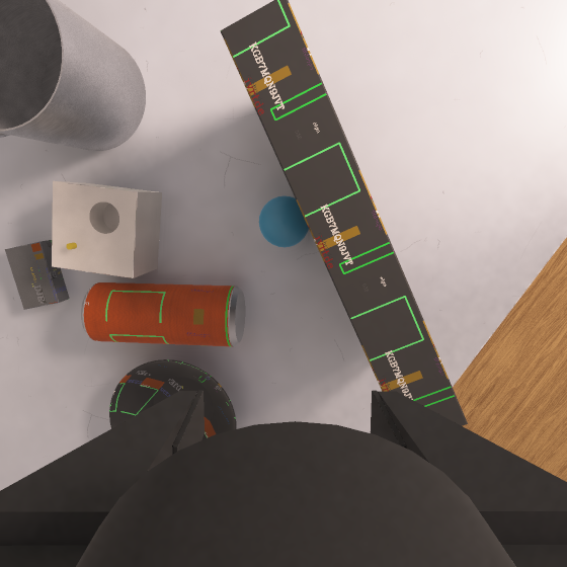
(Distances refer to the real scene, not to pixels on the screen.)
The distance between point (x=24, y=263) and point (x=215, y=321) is 19.5 centimeters.
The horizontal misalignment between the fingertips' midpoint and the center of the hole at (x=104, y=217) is 17.5 centimeters.
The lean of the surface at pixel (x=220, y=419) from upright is 47°.
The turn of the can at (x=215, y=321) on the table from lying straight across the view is 0°.
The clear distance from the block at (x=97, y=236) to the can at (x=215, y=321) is 1.0 centimeters.
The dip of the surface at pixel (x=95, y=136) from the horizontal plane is 90°.
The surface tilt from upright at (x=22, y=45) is 0°.
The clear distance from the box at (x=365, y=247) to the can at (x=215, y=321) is 8.6 centimeters.
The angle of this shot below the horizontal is 77°.
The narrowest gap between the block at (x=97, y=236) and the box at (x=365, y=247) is 11.9 centimeters.
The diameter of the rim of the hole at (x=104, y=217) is 2.6 centimeters.
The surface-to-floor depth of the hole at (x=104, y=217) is 2.2 centimeters.
